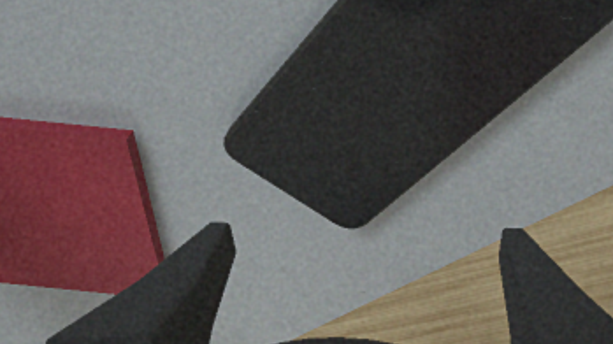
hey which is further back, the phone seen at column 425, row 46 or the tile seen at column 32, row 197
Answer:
the tile
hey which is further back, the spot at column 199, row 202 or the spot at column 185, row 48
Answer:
the spot at column 199, row 202
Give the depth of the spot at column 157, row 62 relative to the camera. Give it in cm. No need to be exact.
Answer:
23 centimeters
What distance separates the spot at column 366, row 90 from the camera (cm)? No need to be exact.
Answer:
21 centimeters
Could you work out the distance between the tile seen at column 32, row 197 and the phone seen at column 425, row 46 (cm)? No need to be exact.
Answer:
20 centimeters
